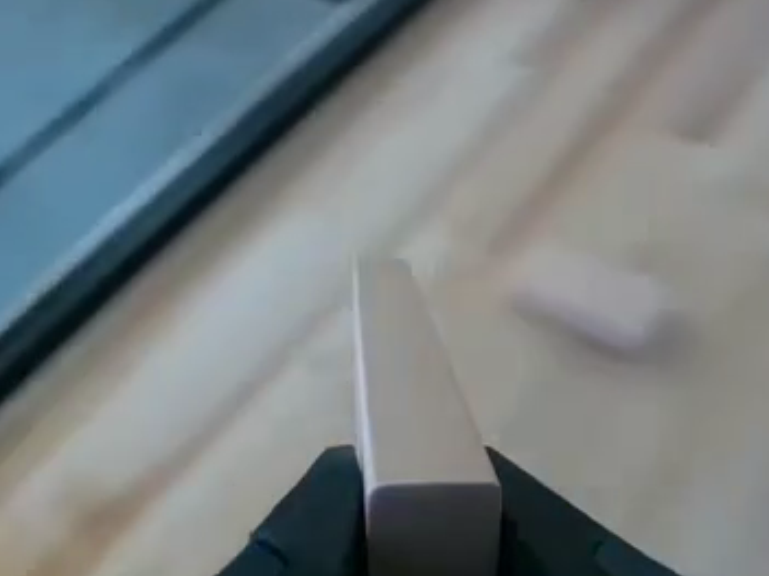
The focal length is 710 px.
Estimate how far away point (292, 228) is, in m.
0.346
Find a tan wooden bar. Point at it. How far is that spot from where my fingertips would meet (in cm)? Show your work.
Where the fingertips would meet: at (412, 485), depth ≈ 11.0 cm
Tan wooden bar: at (419, 399), depth ≈ 9.9 cm
Forward = object depth - fingertip depth = 9.9 - 11.0 = -1.1 cm
Right of the fingertips ≈ 0.0 cm
Down from the fingertips ≈ -1.4 cm
Total distance = √(forward² + right² + down²) = √((-1.1)² + 0.0² + (-1.4)²) = 1.8 cm
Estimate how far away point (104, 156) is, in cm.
166.0
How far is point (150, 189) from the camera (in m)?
0.369
